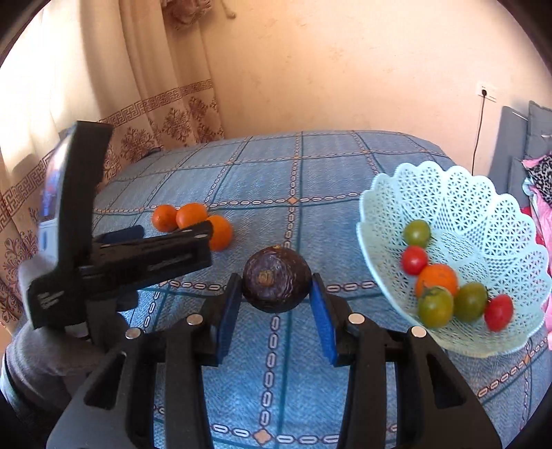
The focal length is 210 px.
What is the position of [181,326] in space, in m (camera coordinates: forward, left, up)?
(0.070, 0.036, -0.039)

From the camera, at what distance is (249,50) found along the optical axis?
750 millimetres

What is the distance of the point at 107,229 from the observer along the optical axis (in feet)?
0.94

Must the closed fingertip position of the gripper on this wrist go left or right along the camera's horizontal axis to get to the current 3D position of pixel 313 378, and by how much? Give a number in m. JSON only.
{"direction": "right", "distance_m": 0.027}

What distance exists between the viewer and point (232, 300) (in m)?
0.10

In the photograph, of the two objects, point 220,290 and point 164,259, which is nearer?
point 164,259

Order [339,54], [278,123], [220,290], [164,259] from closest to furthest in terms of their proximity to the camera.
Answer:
[164,259] < [220,290] < [339,54] < [278,123]

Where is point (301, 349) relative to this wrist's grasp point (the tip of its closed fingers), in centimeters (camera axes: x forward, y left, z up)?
(1.0, -1.9, -5.6)

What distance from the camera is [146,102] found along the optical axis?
20.49 inches

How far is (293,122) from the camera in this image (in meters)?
0.98

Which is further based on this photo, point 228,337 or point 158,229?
point 158,229

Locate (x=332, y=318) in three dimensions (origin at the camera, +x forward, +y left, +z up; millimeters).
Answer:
(79, -24, -38)

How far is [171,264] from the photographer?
0.11 m

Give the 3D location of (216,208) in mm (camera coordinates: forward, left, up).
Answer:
(282, 78, 25)

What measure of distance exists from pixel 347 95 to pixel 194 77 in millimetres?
751

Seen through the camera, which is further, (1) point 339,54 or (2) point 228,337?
(1) point 339,54

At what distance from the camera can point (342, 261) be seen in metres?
0.19

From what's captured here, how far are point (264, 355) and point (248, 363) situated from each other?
1.3 cm

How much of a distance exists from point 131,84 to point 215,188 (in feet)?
1.72

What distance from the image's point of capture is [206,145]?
1.656 feet

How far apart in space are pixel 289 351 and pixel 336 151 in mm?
334

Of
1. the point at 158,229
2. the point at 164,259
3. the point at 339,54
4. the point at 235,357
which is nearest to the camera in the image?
the point at 164,259

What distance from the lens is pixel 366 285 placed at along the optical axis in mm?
167

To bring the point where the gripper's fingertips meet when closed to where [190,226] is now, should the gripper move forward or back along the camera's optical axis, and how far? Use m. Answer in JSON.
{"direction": "forward", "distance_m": 0.031}

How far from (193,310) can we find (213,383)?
7.3 centimetres

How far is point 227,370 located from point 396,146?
435 millimetres

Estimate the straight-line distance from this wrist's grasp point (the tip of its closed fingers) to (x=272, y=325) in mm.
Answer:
52
